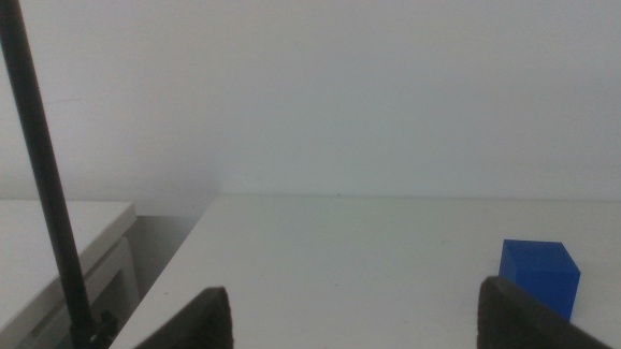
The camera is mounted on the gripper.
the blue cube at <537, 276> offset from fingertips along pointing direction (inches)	9.2
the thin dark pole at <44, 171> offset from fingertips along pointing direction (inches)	12.5
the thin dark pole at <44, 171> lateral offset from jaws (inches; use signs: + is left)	10.6
